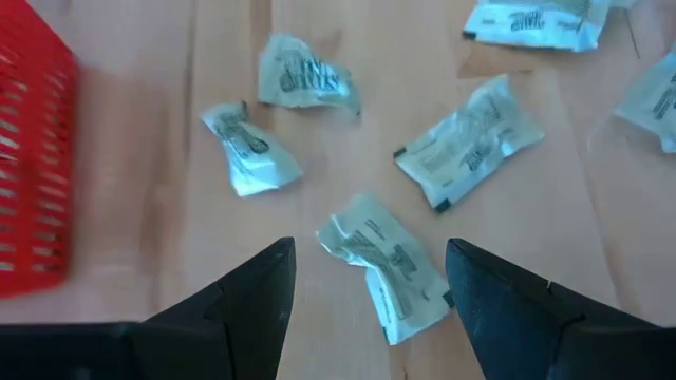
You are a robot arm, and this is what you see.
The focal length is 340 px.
From the camera's view, does the pale packet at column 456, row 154 sit to the right or to the left of the red basket at column 38, row 64? right
On screen, must the pale packet move down or up to reach the red basket at column 38, row 64? up
